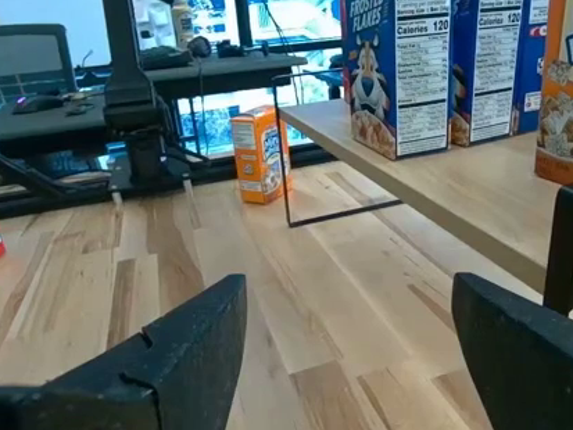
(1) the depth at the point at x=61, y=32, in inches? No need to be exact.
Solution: 65 inches
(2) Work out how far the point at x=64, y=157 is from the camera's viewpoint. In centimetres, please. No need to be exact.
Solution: 104 centimetres
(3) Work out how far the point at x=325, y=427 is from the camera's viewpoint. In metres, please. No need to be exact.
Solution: 0.28 metres
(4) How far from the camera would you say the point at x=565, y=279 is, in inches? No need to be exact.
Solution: 6 inches
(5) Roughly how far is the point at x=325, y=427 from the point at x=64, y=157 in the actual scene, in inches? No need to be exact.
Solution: 38 inches
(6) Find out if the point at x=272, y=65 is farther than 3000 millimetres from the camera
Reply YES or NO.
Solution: NO
